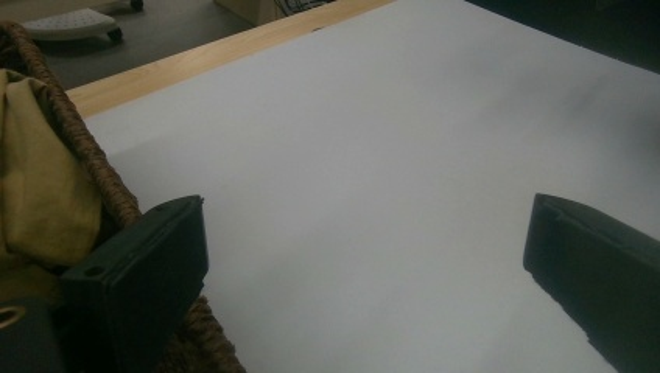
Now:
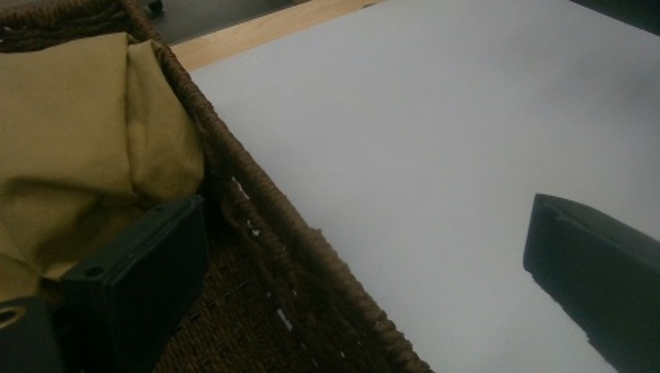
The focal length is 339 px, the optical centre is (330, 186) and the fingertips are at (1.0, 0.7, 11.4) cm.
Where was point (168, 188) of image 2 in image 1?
[56, 246]
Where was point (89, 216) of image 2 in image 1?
out of view
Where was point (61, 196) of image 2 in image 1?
out of view
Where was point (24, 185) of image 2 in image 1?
out of view
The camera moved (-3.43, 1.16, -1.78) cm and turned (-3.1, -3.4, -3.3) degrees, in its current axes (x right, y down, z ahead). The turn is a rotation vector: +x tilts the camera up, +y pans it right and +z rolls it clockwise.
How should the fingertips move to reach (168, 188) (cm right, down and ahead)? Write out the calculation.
In image 1: (56, 246)
Lens distortion: small
Without the rotation = (56, 246) rotated by (3.1, 3.4, 3.3) degrees = (87, 211)
Shift in x = 87 − 168 = -81 px
Pixels from centre = 87 − 330 = -243 px
Depth = (focal length × move right − pixels from centre × move ahead) / shift = (339 × (-3.43) − (-243) × (-1.78)) / (-81) = (-1162.77 − 432.54) / (-81) = -1595.31 / (-81) = 19.7 cm
Right of the camera = (x − centre x) × depth / focal length = (168 − 330) × 19.7 / 339 = -9.4 cm
Down from the camera = (y − centre y) × depth / focal length = (188 − 186) × 19.7 / 339 = 0.1 cm
From the fingertips = (right, down, depth) − fingertips = (-9.4, 0.1, 19.7) − (1.0, 0.7, 11.4) = (-10.4, -0.6, 8.3) cm
Would closing now pinch that exact spot? no
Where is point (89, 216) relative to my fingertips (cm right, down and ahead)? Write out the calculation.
In image 1: out of view, so can't triangulate
Estimated depth ≈ 18.6 cm
Right of the camera ≈ -13.4 cm
Down from the camera ≈ 1.7 cm
From the fingertips = (right, down, depth) − fingertips = (-13.4, 1.7, 18.6) − (1.0, 0.7, 11.4) = (-14.4, 1.0, 7.2) cm
Would closing now pinch that exact spot? no
